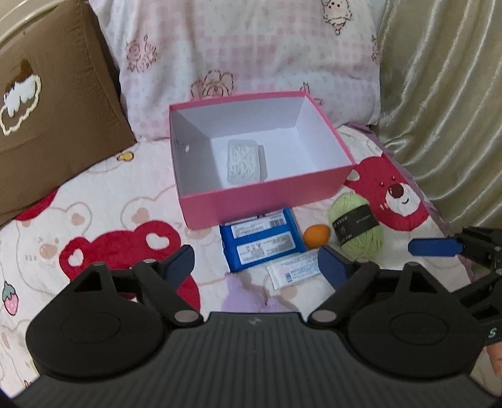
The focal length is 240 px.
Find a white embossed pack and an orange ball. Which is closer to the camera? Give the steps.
White embossed pack: at (245, 162), depth ~ 43.3 cm
Orange ball: at (317, 235), depth ~ 36.4 cm
Compare the depths: 36.4 < 43.3
Answer: orange ball
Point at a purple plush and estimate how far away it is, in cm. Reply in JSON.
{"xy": [248, 292], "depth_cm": 30.3}
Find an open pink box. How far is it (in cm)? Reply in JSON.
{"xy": [267, 201], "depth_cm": 36.6}
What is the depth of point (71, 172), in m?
0.377
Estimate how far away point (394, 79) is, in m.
0.687
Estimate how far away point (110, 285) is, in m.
0.070
